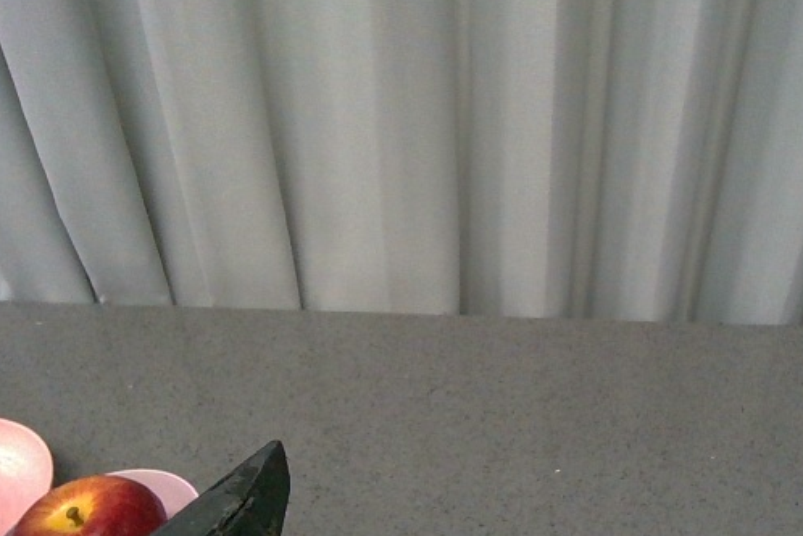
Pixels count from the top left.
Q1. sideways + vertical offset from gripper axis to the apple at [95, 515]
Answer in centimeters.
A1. Move 22.6 centimeters left and 20.5 centimeters down.

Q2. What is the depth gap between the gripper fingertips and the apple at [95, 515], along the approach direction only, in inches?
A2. 6.8 inches more.

